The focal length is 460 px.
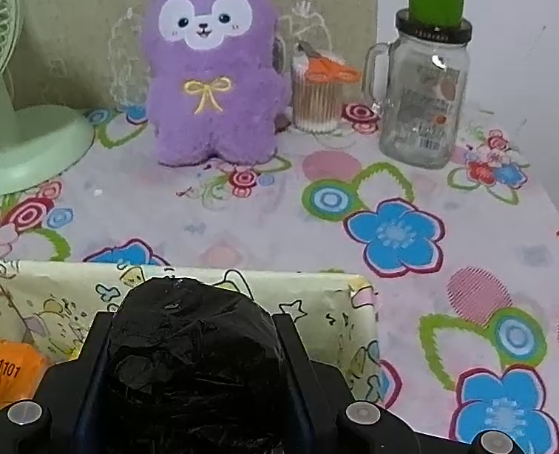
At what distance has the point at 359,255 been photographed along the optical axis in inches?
13.65

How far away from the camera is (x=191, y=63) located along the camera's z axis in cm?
39.3

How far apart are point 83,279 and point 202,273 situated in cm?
5.7

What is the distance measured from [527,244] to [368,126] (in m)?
0.22

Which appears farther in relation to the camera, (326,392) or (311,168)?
(311,168)

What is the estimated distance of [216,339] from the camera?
0.09 meters

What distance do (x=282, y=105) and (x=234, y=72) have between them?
6.1 cm

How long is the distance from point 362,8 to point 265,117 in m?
0.19

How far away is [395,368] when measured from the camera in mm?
271

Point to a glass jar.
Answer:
[425,97]

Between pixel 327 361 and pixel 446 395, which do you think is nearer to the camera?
pixel 327 361

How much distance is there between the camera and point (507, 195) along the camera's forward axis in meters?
0.40

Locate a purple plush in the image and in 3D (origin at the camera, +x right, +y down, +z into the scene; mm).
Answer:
(211, 74), at (-59, -139, 394)

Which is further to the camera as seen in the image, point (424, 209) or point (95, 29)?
point (95, 29)

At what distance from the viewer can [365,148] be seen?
459 millimetres

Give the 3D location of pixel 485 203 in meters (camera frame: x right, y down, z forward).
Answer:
(0.193, -0.020, 0.393)

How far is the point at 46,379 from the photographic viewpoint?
8.1cm

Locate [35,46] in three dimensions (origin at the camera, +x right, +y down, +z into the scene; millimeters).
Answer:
(-301, -230, 483)

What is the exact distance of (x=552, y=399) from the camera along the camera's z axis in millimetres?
246
